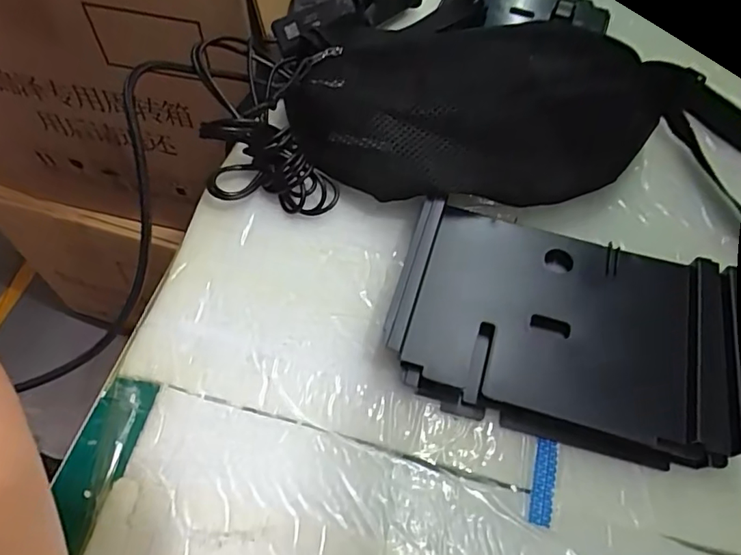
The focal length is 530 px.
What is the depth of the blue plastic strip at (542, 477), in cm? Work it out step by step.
Edge pixels: (548, 440), (539, 526)
Physical size ~ 4.8 cm
Apparent size = sqrt((548 - 539)**2 + (526 - 440)**2) = 86 px
Distance from the camera = focal length * physical size / apparent size = 530 * 4.8 / 86 = 29.6 cm
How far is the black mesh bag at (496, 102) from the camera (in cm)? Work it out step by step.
Edge pixels: (289, 126), (658, 107)
Physical size ~ 25.7 cm
Apparent size = sqrt((658 - 289)**2 + (126 - 107)**2) = 369 px
Distance from the camera = focal length * physical size / apparent size = 530 * 25.7 / 369 = 36.9 cm
